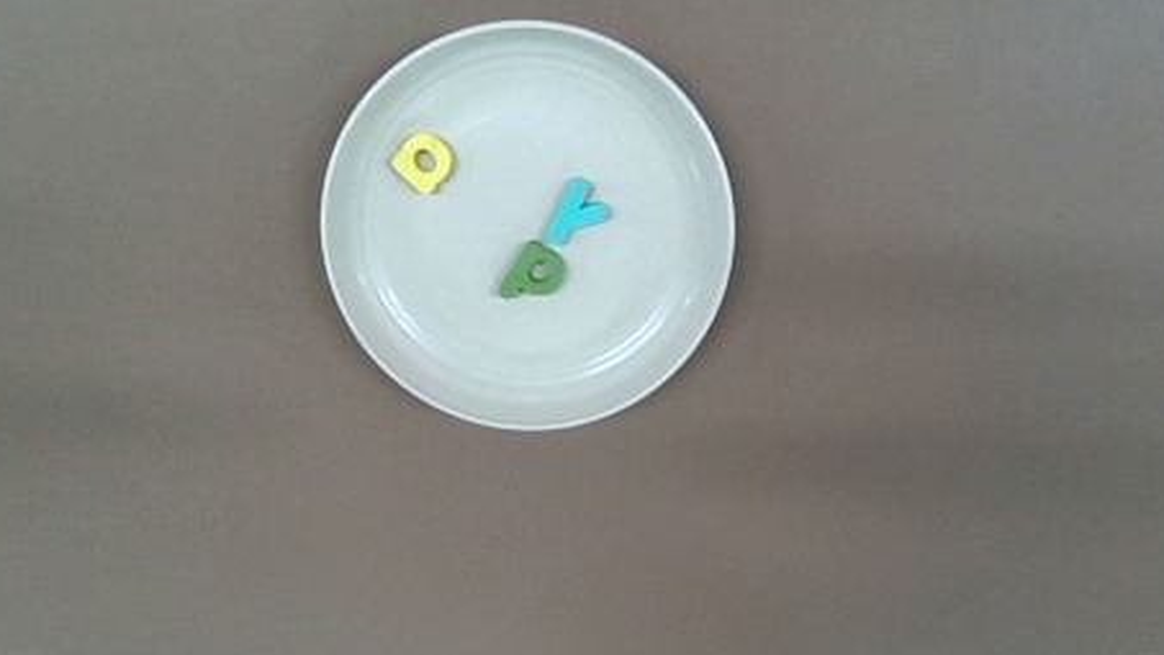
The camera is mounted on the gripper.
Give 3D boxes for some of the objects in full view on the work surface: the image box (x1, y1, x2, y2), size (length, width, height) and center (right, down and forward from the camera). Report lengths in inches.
white plate: [321, 21, 735, 429]; [7.6, 7.5, 0.8]; [-1.0, -1.8, 19.5] in

